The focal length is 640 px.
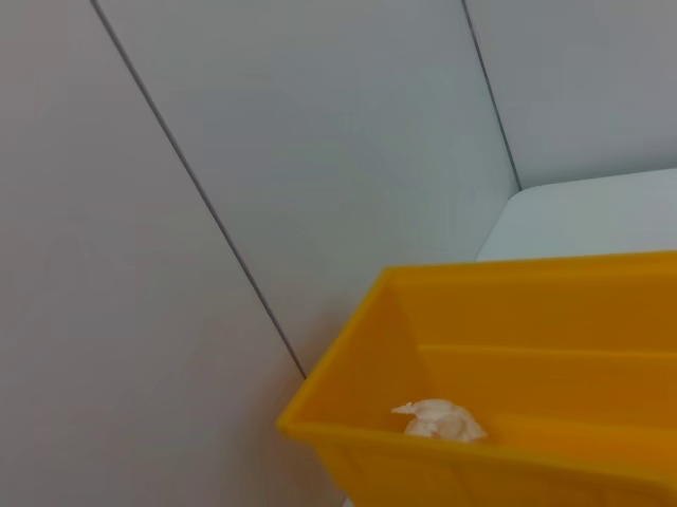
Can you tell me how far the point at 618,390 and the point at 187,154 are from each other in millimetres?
276

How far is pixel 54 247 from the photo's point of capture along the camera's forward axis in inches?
11.15

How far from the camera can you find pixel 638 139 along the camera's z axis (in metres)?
0.638

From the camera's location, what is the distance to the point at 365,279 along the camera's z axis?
470 millimetres

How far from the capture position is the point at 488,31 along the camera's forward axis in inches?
25.18

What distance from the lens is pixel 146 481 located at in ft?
1.027

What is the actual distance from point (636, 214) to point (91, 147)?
0.468 m

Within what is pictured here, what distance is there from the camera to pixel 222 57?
37.1cm

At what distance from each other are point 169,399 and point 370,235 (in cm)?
20.9

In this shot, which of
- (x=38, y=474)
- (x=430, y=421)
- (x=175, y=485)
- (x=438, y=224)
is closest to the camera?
(x=38, y=474)

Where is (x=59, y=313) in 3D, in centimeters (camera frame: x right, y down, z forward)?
(-11.9, 2.5, 28.4)

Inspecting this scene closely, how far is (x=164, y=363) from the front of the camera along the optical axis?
325 millimetres

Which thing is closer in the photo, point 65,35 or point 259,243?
point 65,35

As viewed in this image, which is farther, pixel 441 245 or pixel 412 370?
pixel 441 245

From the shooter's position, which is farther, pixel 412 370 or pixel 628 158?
pixel 628 158

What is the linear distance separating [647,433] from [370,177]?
24.9 cm

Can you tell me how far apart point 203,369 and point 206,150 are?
12.0 cm

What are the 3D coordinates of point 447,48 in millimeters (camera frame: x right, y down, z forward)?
(108, -194, 601)

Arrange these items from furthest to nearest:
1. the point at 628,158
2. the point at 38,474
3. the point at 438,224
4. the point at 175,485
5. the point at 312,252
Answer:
the point at 628,158 → the point at 438,224 → the point at 312,252 → the point at 175,485 → the point at 38,474

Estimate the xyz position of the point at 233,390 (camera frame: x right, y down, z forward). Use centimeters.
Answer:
(-5.5, 7.5, 36.1)

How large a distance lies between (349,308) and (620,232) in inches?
10.54

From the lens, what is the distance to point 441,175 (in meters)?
0.578

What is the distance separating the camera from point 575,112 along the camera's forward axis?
650 mm
